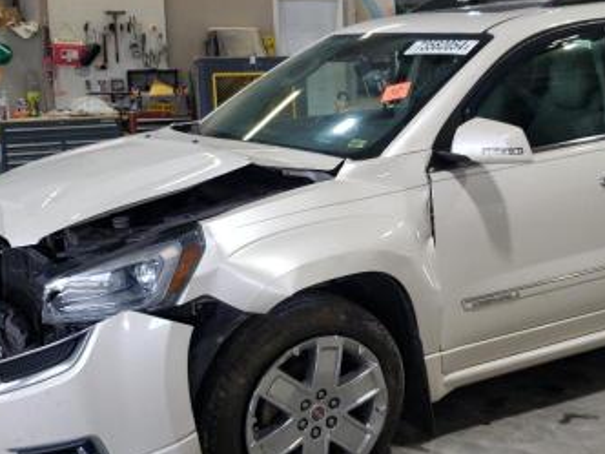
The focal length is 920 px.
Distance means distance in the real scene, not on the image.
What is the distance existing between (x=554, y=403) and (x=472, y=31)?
1.43 metres

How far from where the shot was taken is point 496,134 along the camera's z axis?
2.75 metres

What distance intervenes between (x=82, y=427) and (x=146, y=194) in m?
0.71

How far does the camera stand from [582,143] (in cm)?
310

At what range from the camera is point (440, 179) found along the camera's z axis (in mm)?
2840

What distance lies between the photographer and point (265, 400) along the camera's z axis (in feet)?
8.65

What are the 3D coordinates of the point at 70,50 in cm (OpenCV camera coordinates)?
(-221, -169, 896)

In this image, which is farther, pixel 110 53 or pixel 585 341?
pixel 110 53

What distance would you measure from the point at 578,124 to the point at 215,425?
1.60 metres

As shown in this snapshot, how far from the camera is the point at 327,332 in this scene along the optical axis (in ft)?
8.79

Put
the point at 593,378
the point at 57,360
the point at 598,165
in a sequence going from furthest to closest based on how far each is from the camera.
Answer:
the point at 593,378 → the point at 598,165 → the point at 57,360

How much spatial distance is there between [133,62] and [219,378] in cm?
718

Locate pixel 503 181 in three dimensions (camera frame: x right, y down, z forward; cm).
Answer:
(65, -15, 292)

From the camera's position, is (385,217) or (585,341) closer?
(385,217)

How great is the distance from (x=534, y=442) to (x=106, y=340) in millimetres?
1550

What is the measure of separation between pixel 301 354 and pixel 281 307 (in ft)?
0.55

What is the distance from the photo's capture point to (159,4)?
9.38m

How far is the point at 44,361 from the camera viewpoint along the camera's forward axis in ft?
8.26

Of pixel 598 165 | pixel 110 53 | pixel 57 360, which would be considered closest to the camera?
pixel 57 360

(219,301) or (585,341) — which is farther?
(585,341)

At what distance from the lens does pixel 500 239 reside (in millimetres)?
2927

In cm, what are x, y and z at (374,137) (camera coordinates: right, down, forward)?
(23, -28, 292)

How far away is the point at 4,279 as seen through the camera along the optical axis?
3.21 meters
